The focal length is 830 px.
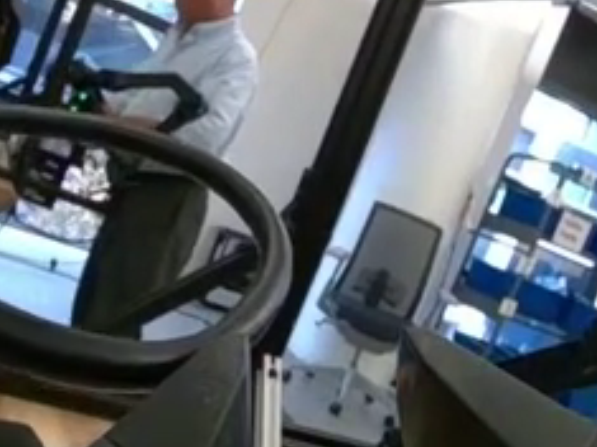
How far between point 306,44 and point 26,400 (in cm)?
391.2

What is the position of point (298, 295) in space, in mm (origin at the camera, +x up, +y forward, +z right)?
(-72, 828, -1)

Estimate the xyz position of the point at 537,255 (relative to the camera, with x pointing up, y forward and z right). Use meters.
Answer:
(-0.194, 5.138, 1.451)

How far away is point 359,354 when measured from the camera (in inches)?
167.13

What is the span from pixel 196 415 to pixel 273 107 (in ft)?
14.55

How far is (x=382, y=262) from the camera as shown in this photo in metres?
4.35

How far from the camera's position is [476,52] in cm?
472.8

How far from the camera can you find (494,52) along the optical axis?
475.8 centimetres

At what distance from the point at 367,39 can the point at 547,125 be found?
4.63 metres

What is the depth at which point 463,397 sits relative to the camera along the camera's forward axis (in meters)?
0.09

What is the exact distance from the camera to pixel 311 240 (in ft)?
2.68

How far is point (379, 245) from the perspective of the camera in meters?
4.36

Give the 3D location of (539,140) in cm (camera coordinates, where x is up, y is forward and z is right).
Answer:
(50.7, 515.7, 147.2)

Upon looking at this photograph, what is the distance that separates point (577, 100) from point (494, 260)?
3.784 ft

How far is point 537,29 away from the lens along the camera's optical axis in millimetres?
4804

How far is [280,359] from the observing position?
842mm

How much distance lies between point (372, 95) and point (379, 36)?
5.5 centimetres

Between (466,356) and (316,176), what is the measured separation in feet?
2.36
